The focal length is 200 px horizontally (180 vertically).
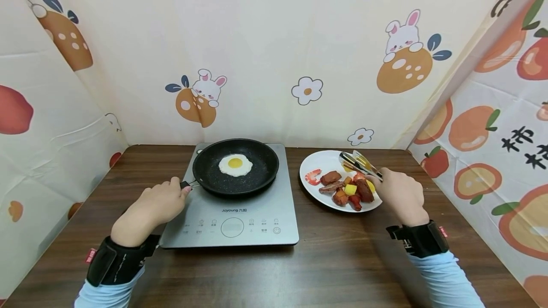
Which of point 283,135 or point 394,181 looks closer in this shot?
point 394,181

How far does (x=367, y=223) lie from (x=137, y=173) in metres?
0.656

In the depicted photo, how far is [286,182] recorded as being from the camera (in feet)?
1.728

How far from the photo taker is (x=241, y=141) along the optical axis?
591 mm

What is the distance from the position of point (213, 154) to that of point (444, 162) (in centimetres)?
68.8

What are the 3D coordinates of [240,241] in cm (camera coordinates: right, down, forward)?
(-6.8, 19.7, 40.5)

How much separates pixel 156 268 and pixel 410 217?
0.502 metres

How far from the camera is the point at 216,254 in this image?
0.427 metres

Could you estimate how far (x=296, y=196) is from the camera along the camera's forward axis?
56.7 cm

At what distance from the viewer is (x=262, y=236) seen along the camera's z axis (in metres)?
0.412

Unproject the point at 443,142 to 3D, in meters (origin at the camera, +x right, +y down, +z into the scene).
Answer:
(0.516, -0.041, 0.605)

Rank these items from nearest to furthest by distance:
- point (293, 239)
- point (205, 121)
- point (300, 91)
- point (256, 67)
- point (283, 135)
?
point (293, 239) → point (256, 67) → point (300, 91) → point (205, 121) → point (283, 135)

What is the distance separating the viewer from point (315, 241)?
46.5 centimetres

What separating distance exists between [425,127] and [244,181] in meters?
0.631

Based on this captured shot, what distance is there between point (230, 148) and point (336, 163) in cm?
33.5

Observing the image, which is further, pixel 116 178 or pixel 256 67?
pixel 116 178

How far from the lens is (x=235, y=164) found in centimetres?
55.1

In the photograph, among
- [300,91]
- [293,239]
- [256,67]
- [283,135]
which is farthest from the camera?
[283,135]

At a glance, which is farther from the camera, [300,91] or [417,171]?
[417,171]

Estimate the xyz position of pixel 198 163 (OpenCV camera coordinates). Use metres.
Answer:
(-0.191, 0.026, 0.506)

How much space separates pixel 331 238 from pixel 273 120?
0.394 m

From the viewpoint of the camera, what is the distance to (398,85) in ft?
1.782

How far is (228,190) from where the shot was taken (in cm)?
49.0
